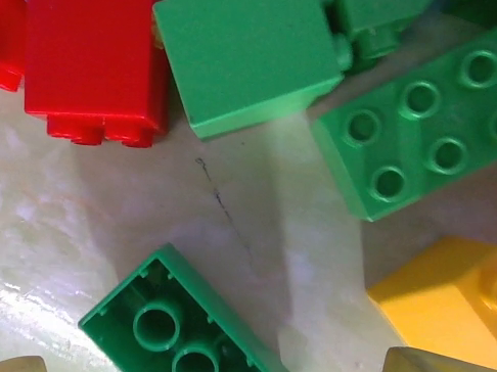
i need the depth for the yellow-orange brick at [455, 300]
~9.9 cm
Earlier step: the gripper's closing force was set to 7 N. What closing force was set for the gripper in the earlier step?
7 N
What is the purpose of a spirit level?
A spirit level is used to check whether a surface is horizontal or vertical.
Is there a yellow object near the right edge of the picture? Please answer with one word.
Yes
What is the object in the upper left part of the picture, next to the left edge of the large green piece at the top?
It is a red toy building brick.
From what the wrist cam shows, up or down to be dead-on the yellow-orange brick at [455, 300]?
up
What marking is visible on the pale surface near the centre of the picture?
A thin, dark, broken line
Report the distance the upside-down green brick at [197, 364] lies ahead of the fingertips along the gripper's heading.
~1.7 cm
